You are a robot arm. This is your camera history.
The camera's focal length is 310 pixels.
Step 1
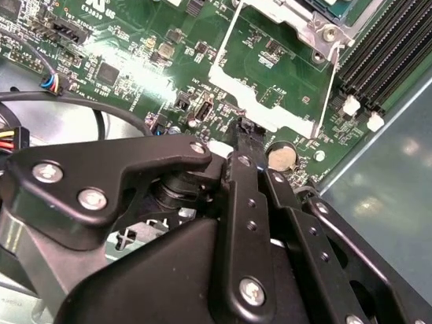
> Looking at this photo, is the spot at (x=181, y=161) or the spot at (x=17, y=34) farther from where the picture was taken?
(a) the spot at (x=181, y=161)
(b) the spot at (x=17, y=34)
(b)
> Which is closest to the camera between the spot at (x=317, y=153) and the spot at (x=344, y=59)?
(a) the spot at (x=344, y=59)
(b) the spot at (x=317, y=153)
(a)
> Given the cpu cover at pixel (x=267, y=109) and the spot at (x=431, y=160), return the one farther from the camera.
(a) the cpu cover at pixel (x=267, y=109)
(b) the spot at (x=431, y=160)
(a)
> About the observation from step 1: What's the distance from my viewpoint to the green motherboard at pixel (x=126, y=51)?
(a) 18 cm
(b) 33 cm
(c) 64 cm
(a)
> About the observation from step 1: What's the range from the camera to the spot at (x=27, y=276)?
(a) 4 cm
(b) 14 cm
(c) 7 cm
(c)
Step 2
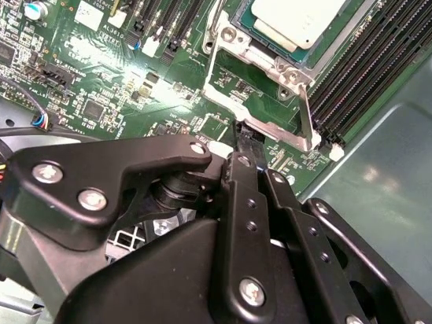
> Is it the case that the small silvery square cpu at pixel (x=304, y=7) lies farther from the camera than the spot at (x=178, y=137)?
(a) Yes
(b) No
(a)
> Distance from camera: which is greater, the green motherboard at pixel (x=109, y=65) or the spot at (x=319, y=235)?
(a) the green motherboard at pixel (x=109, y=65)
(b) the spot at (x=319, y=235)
(a)
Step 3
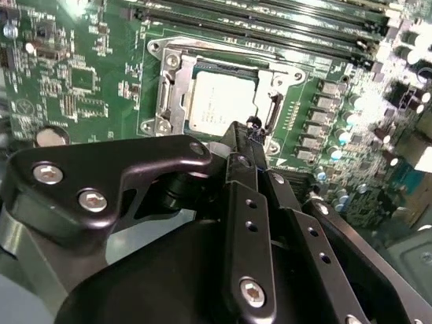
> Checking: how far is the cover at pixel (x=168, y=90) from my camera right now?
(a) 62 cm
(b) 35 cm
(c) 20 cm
(c)
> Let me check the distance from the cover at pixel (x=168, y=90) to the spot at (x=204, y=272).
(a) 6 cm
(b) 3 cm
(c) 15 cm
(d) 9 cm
(c)
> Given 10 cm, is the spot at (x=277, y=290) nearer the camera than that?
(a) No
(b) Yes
(b)
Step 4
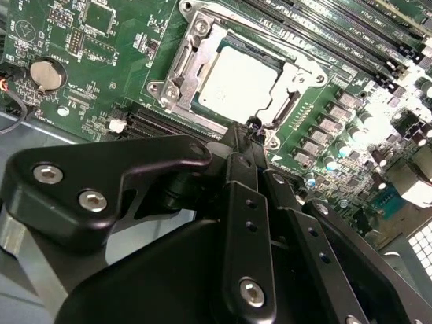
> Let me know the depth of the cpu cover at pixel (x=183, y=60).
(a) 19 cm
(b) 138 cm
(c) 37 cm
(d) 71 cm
(a)
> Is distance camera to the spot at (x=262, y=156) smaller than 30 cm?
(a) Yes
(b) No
(a)
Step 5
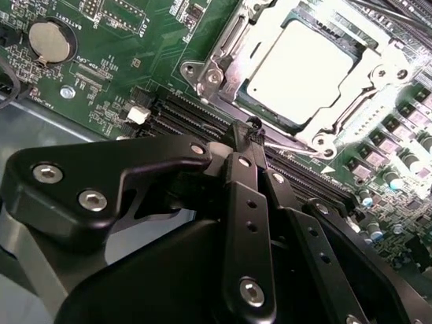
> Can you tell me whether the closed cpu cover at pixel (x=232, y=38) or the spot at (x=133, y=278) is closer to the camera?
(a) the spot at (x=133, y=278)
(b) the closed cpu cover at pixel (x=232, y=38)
(a)
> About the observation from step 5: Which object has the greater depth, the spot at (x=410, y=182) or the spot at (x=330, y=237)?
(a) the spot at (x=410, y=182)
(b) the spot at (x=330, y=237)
(a)
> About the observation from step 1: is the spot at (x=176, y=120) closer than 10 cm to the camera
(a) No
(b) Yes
(a)
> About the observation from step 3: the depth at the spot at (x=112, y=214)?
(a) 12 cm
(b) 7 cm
(b)
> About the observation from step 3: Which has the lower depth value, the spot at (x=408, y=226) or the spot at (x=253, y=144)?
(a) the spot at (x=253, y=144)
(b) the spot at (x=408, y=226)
(a)
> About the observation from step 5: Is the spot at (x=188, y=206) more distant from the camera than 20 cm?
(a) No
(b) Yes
(a)
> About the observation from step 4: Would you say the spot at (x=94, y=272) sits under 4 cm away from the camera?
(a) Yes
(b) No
(b)
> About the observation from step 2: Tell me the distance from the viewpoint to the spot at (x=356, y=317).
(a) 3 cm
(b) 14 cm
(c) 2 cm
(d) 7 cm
(d)
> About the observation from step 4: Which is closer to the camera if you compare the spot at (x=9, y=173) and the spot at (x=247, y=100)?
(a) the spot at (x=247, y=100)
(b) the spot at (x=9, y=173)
(b)
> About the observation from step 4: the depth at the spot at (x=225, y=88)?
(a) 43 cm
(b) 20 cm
(b)
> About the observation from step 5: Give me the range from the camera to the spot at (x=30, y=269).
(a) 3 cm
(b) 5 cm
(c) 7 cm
(c)
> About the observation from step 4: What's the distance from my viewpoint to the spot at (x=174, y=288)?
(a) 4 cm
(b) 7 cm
(b)
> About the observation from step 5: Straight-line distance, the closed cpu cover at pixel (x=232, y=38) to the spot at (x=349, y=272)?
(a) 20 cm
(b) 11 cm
(b)
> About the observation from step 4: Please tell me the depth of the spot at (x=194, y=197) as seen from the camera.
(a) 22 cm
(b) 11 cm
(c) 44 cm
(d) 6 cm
(b)
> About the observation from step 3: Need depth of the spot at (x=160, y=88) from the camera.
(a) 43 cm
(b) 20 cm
(b)
